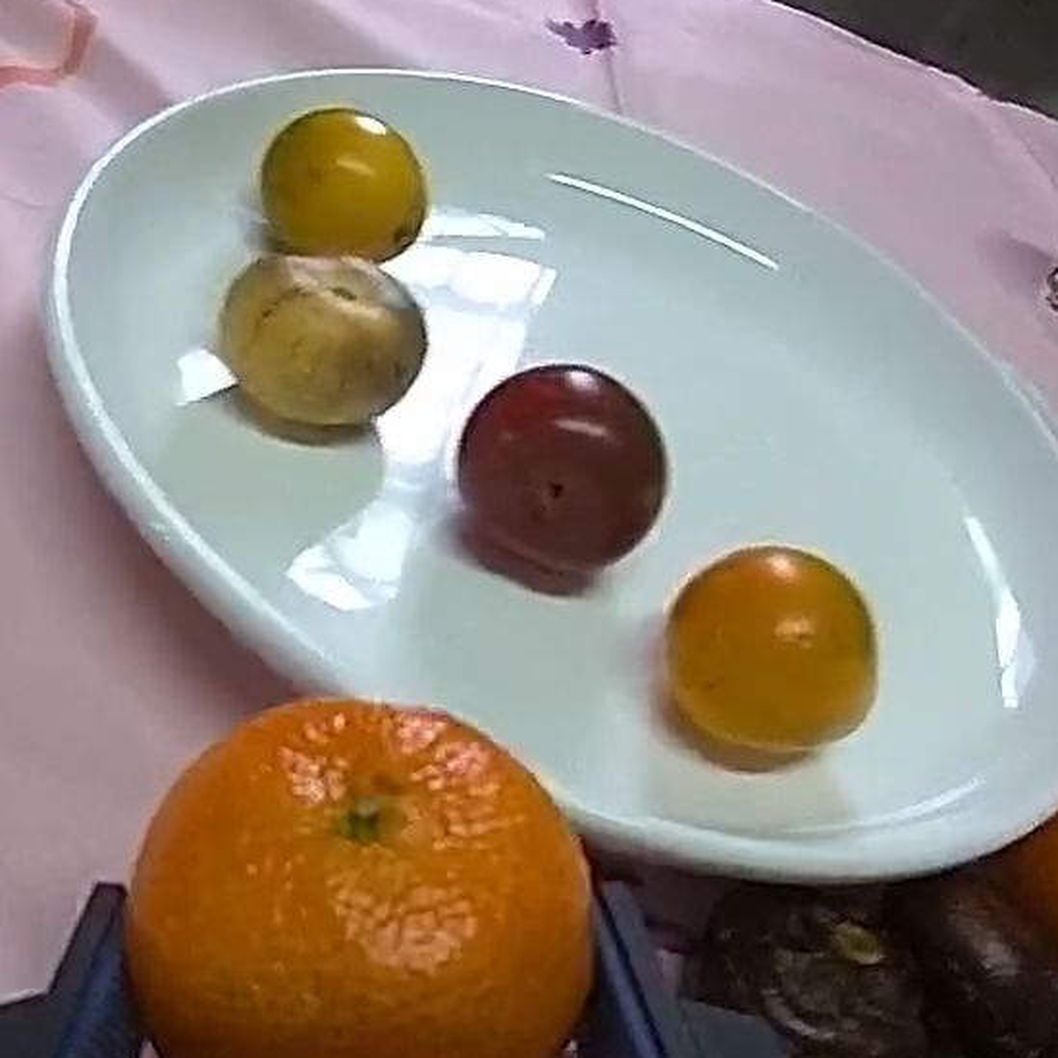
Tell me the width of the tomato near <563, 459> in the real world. 4.1 centimetres
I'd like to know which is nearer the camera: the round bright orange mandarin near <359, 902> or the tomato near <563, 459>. the round bright orange mandarin
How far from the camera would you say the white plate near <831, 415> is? 30.5 centimetres
